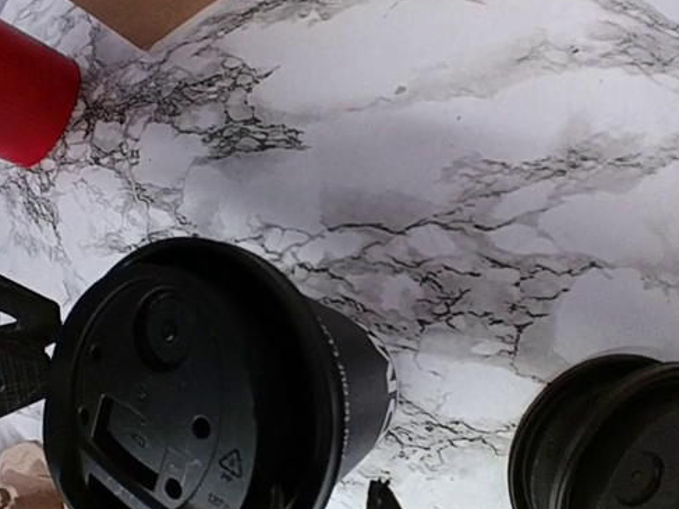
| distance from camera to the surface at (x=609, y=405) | 0.13 metres |
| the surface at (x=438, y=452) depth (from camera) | 0.19 metres |
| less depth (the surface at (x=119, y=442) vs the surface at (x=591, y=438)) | the surface at (x=119, y=442) |
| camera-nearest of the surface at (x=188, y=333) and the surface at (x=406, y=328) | the surface at (x=188, y=333) |
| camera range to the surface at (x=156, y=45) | 0.31 metres |
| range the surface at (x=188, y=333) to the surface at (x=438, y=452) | 0.13 metres |
